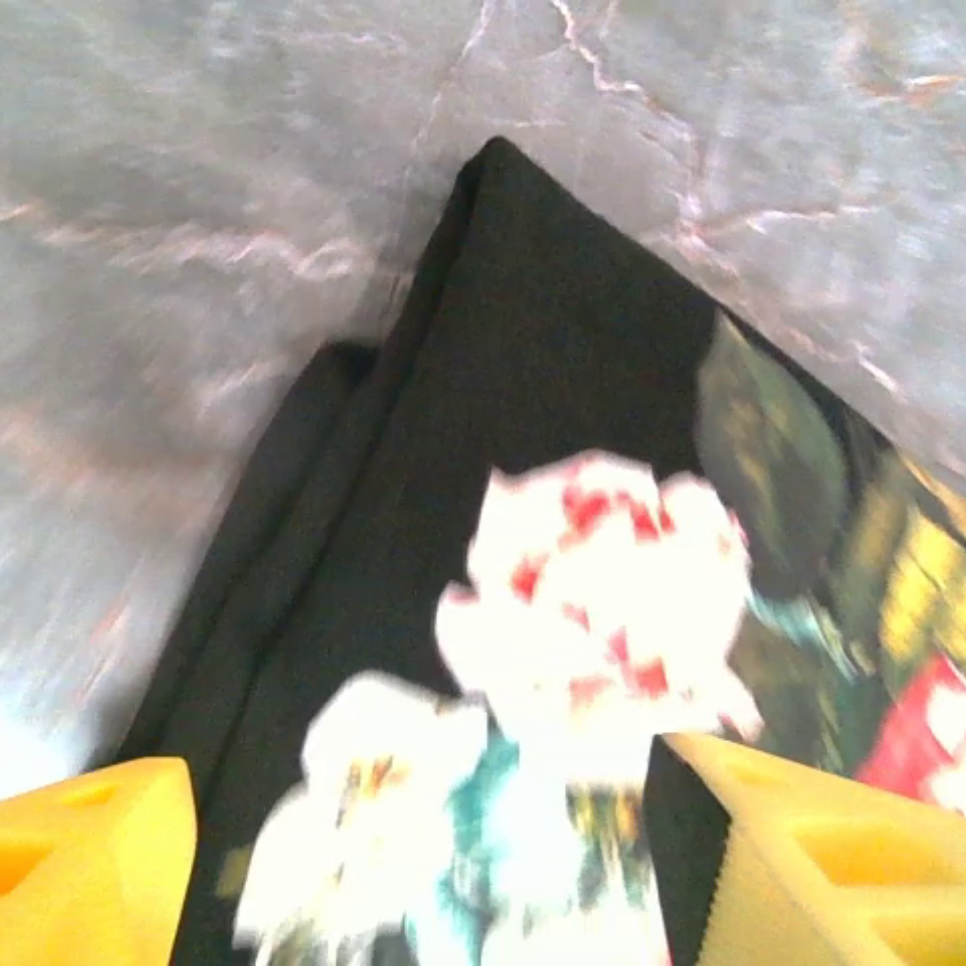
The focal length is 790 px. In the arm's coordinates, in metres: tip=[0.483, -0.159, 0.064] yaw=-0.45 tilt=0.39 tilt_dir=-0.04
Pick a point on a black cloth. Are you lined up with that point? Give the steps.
Black cloth: at (544, 343)
Going straight down, the gripper lands at: (347, 659)
Gap right in the picture ≈ 0.035 m
Gap up in the picture ≈ 0.045 m
Picture right, in the arm's axes = (cos(yaw), sin(yaw)) = (cos(-0.45), sin(-0.45)) = (0.900, -0.435)
Picture up, in the arm's axes = (-sin(yaw), cos(yaw)) = (0.435, 0.900)
Move = gap right * picture right + gap up * picture up = 0.035 * (0.900, -0.435) + 0.045 * (0.435, 0.900) = (0.051, 0.025) m
New position = tip + move = (0.483, -0.159) + (0.051, 0.025) = (0.534, -0.134) m
Distance to move = sqrt(0.051^2 + 0.025^2) = 0.057 m
Lined up (within 0.02 m)? 0.057 >= 0.02, so no
